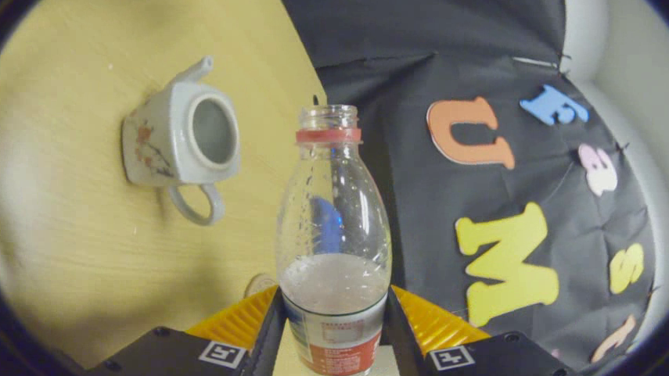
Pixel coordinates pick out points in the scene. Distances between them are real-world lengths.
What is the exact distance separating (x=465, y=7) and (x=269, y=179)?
48.81 inches

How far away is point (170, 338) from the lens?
6.6 centimetres

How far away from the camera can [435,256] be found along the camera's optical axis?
1.999 feet

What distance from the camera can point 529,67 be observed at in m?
0.971

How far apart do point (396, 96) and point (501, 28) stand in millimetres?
822

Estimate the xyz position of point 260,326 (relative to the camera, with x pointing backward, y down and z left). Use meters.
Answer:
(-0.097, 0.073, 0.034)

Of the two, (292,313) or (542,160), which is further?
(542,160)

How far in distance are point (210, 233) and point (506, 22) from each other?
1553 millimetres

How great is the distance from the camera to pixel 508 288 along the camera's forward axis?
518mm

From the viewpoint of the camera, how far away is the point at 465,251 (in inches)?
23.58

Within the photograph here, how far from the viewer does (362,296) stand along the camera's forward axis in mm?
113

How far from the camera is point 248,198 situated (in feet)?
1.116

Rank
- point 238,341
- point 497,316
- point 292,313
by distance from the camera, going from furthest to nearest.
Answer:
point 497,316, point 292,313, point 238,341

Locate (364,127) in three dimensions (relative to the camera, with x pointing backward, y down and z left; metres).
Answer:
(-0.860, -0.244, -0.105)

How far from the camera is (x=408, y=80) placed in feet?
3.110

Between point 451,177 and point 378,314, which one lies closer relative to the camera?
point 378,314

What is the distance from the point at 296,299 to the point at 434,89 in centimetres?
104.8
